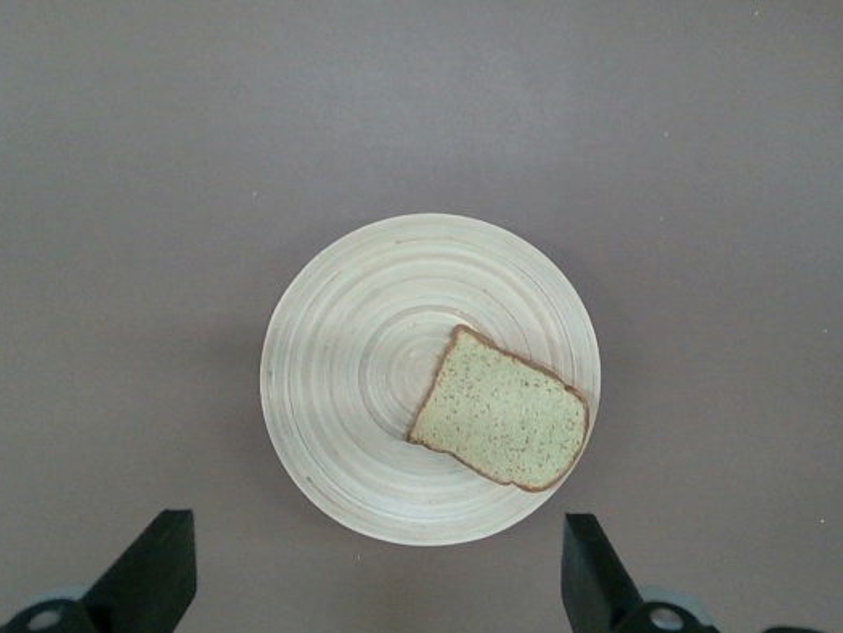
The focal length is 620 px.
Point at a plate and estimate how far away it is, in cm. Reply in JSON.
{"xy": [334, 379], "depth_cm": 56.5}
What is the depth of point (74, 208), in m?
0.554
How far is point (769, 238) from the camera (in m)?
0.570
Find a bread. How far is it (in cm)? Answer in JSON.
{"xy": [500, 428], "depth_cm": 54.8}
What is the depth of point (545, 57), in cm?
54.4
